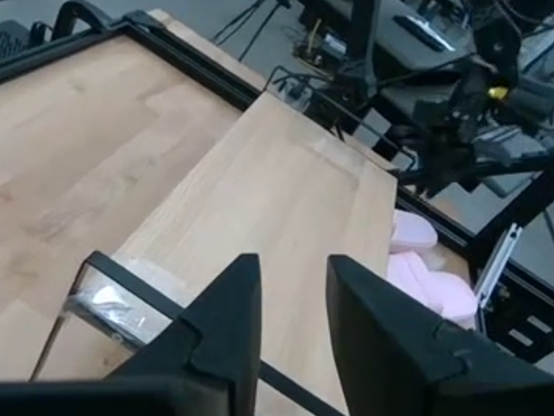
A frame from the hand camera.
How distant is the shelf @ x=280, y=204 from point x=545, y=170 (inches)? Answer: 22.2 in
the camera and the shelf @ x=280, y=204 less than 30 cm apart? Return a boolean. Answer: False
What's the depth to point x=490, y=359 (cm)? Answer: 6.5 cm
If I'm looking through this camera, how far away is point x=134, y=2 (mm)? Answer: 3073 mm
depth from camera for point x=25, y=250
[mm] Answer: 455 mm
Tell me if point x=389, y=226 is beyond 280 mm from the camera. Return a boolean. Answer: True
